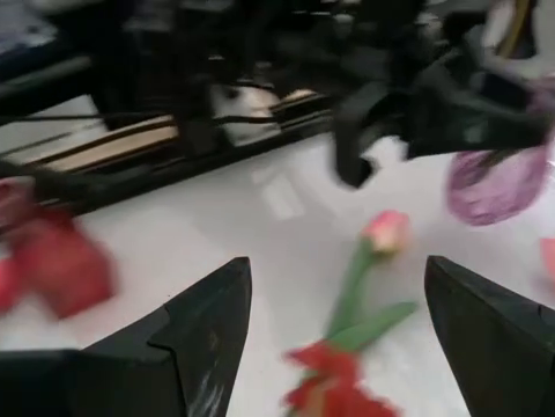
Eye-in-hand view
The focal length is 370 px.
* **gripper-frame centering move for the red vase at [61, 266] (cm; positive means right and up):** -19.7, -8.5
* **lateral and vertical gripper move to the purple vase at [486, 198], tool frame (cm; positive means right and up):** 11.4, -2.7
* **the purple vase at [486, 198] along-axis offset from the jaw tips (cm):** 14.7
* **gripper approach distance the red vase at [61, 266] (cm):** 15.4
